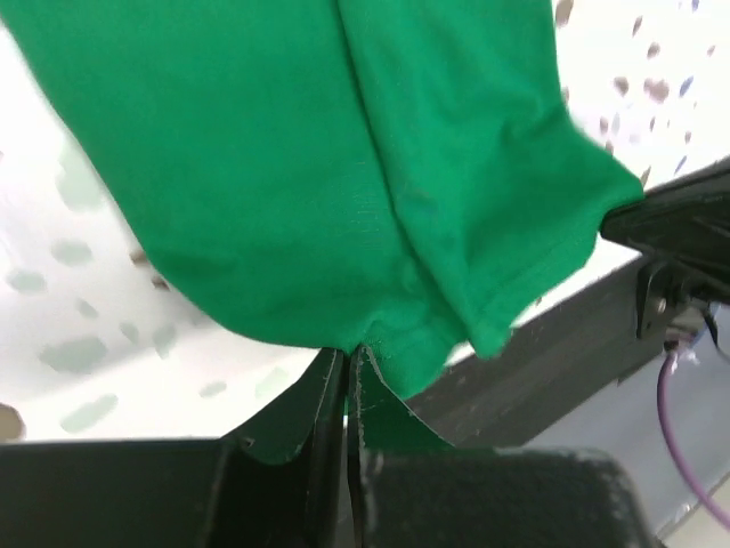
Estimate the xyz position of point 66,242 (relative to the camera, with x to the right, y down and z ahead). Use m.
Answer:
(-0.102, -0.012, 0.147)

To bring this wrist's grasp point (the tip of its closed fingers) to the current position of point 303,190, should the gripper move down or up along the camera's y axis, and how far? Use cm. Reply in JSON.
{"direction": "up", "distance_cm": 6.0}

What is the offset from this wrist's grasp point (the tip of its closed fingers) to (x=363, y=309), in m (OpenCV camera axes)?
(0.004, -0.010, 0.053)

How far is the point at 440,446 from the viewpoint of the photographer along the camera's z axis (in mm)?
70

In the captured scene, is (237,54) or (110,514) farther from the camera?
(237,54)

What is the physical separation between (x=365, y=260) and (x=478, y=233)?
6.0 centimetres

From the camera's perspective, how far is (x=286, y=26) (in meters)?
0.157

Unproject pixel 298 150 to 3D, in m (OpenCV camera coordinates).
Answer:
(-0.029, -0.050, 0.176)

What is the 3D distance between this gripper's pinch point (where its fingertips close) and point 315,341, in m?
0.045

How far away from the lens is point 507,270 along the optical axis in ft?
0.707

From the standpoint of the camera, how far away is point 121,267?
15.8cm

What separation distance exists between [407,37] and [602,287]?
0.245 meters

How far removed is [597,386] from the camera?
37.6cm

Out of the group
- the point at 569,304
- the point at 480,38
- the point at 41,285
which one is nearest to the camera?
the point at 41,285

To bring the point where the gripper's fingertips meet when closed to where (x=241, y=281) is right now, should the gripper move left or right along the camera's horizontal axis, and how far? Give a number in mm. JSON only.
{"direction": "left", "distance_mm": 45}

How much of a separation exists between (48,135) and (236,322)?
0.293 ft

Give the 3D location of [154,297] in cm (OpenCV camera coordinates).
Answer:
(-8.3, 0.7, 16.8)

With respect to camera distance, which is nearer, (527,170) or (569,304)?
(527,170)

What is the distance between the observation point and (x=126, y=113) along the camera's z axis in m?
0.142

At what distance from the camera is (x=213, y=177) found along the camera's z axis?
0.163 m

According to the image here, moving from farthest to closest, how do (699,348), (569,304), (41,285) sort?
1. (699,348)
2. (569,304)
3. (41,285)

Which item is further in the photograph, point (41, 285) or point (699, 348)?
point (699, 348)

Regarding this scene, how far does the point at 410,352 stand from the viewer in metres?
0.219

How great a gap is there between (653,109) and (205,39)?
10.93 inches

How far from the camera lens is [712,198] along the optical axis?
0.172 meters

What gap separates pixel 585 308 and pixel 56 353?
32.1 centimetres

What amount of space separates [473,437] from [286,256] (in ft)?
0.654
